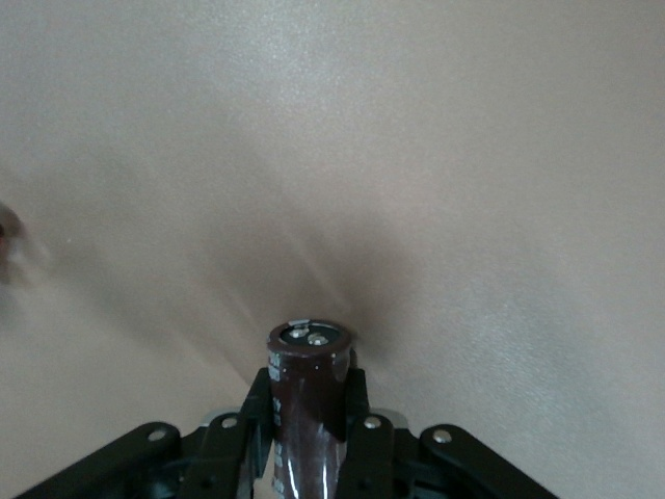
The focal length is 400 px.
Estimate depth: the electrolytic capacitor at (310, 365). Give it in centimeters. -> Approx. 13.2cm
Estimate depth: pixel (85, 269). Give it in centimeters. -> Approx. 15.9cm
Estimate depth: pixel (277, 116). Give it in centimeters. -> Approx. 14.3cm
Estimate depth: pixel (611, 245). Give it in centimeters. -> Approx. 14.7cm
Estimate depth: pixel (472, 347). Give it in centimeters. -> Approx. 15.7cm
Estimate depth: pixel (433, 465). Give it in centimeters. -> Approx. 10.4cm
